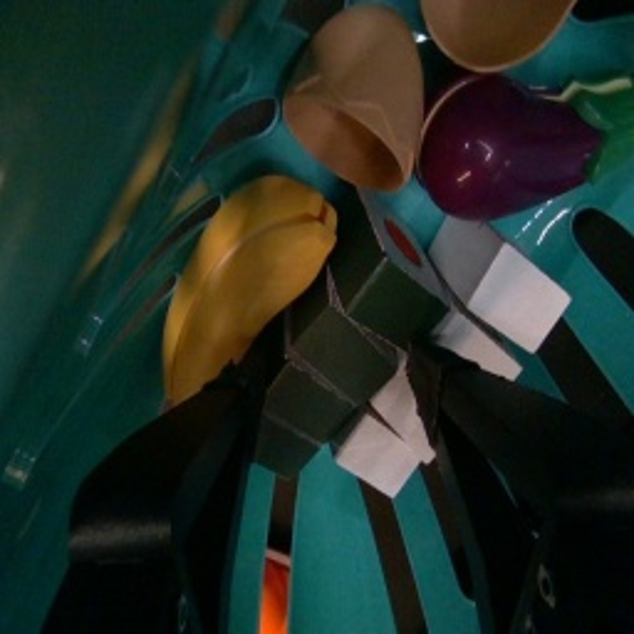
Q1. Out of the glossy purple eggplant near 508,144 and pixel 115,531, which is closer in?
A1. Closer: pixel 115,531

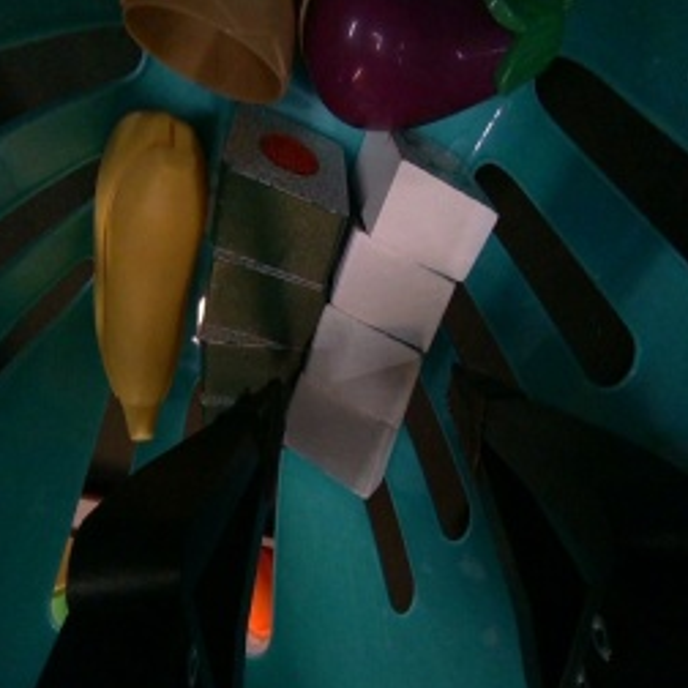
Q2. Out of pixel 369,397 and pixel 129,165, which is closer in?
A2. Closer: pixel 129,165

